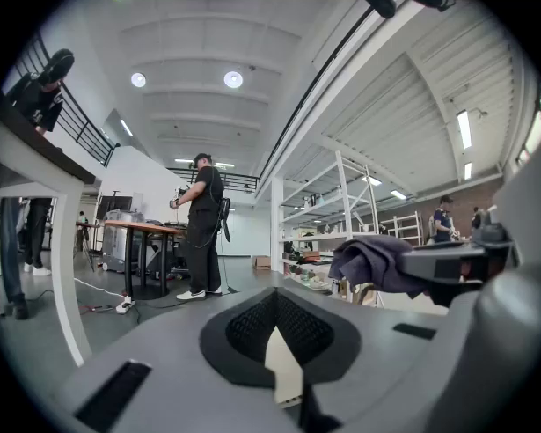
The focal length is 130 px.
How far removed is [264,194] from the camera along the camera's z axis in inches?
177.94

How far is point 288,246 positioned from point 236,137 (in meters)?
5.590

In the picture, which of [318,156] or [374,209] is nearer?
[374,209]

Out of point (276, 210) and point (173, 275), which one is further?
point (276, 210)

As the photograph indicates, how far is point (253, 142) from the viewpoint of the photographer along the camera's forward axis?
619.4 cm

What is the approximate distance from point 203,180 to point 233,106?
193.58 inches

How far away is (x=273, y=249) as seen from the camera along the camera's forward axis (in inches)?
117.48

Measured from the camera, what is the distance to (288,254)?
2559 millimetres

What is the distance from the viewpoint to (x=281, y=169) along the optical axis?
3002 millimetres

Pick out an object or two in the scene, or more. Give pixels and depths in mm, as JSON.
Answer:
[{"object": "cloth", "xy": [375, 261], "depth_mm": 124}]

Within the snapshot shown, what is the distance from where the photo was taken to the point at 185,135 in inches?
206.89

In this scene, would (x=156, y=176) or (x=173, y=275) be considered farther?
(x=156, y=176)

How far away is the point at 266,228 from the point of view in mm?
6188

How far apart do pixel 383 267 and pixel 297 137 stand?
8.395 feet

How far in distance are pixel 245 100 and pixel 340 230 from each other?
5.439m

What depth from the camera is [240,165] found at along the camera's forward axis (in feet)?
26.230

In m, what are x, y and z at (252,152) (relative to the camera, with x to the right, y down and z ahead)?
(-1.025, -3.537, 6.924)

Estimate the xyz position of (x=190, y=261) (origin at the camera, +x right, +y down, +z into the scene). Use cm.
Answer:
(-86.6, 48.3, 126.1)
